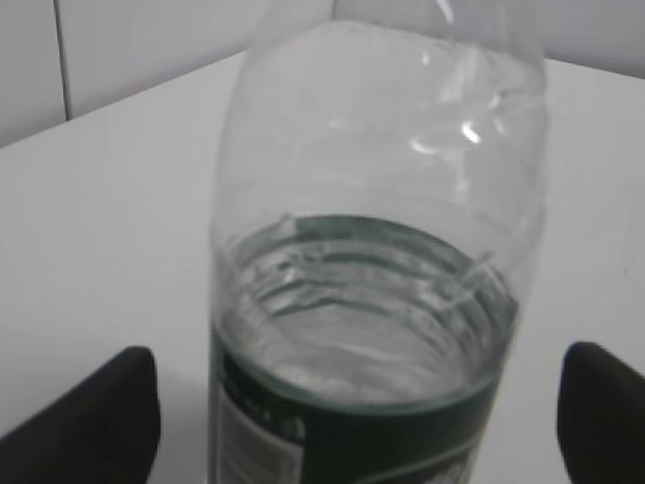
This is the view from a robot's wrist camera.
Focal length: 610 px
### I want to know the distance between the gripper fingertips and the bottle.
Around 22.5 centimeters to the bottle.

